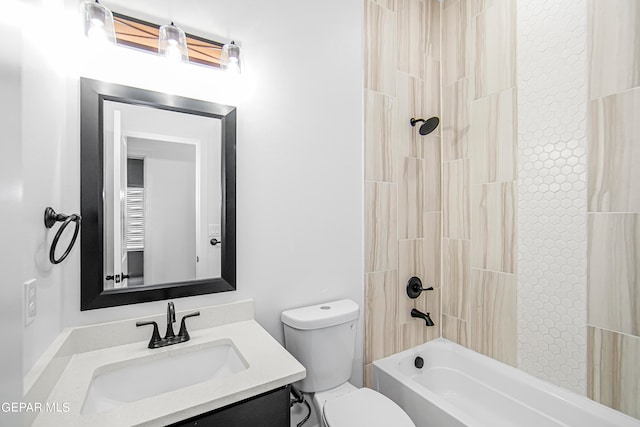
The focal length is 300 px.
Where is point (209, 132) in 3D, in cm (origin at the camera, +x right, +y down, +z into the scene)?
(-49, -36, 131)

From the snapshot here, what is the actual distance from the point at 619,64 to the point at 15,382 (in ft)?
7.12

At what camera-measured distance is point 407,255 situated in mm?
1892

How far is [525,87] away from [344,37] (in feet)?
3.31

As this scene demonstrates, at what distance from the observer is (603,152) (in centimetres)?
132

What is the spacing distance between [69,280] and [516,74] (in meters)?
2.26

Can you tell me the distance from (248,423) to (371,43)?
6.30 feet

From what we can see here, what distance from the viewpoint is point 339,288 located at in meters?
1.66

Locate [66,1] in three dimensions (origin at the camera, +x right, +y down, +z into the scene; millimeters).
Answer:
(-904, -756, 1061)

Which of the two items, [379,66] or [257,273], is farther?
[379,66]

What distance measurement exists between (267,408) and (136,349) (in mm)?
558

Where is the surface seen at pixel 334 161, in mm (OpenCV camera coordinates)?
(80, -287, 1639)

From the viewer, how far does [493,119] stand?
5.65 ft

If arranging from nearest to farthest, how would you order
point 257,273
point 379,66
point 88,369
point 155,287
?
point 88,369
point 155,287
point 257,273
point 379,66

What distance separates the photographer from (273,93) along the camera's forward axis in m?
1.45

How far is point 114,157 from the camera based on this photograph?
3.74 feet

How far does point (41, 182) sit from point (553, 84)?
2.14 meters

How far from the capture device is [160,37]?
1.16 metres

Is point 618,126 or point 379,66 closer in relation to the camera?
point 618,126

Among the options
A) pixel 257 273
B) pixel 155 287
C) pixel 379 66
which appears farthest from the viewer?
pixel 379 66

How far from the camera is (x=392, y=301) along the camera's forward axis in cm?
184

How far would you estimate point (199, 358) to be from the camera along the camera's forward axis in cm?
114
